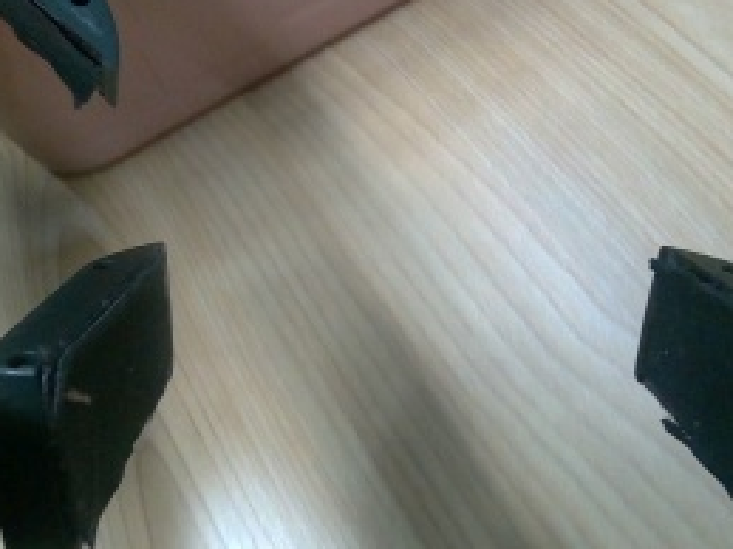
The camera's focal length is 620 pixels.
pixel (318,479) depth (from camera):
160 mm
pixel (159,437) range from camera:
173 mm
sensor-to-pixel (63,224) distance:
216 mm
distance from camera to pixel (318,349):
177 mm
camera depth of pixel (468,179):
196 mm
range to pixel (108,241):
209 mm
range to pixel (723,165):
183 mm
